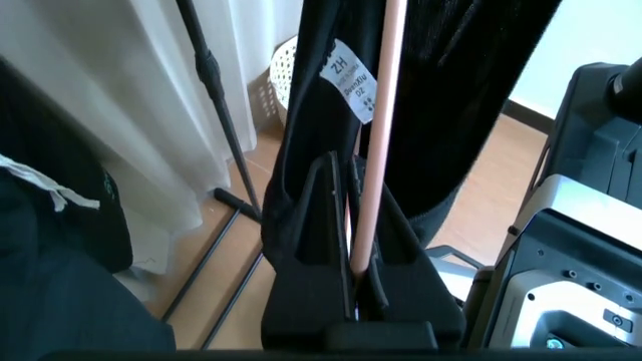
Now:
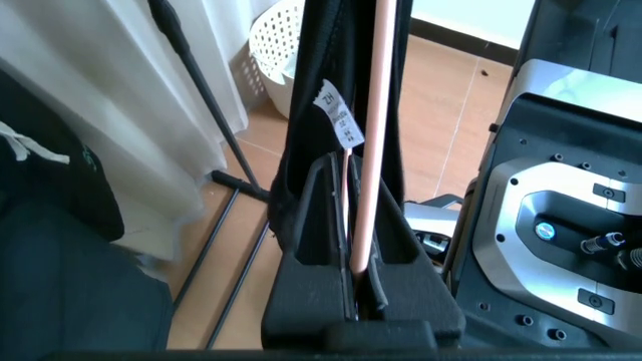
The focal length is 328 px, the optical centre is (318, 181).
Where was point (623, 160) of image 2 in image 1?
[630, 285]
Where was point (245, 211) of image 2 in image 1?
[243, 232]
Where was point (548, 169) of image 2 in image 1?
[562, 289]
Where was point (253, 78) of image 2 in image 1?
[267, 101]
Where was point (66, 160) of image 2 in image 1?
[96, 205]
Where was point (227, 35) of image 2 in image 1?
[249, 61]
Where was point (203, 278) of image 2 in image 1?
[193, 295]
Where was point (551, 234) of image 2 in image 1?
[559, 347]
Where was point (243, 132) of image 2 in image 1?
[250, 153]
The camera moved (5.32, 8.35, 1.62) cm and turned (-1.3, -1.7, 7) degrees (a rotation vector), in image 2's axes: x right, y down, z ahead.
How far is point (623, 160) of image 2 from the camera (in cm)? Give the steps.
In image 1: (630, 285)
Lens distortion: small
With the camera's turn undone = (630, 285) rotated by (1.3, 1.7, -7) degrees = (657, 240)
Shift in y = 240 - 160 = 80 px
Pixels from centre = 240 - 181 = 59 px
Depth = (focal length * move down - pixels from centre * move ahead) / shift = (328 * 8.35 - 59 * 1.62) / 80 = (2738.8 - 95.58) / 80 = 2643.22 / 80 = 33.0 cm
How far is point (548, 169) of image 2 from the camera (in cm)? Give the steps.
In image 1: (562, 289)
Lens distortion: small
With the camera's turn undone = (562, 289) rotated by (1.3, 1.7, -7) degrees = (587, 252)
Shift in y = 252 - 169 = 83 px
Pixels from centre = 252 - 181 = 71 px
Depth = (focal length * move down - pixels from centre * move ahead) / shift = (328 * 8.35 - 71 * 1.62) / 83 = (2738.8 - 115.02) / 83 = 2623.78 / 83 = 31.6 cm
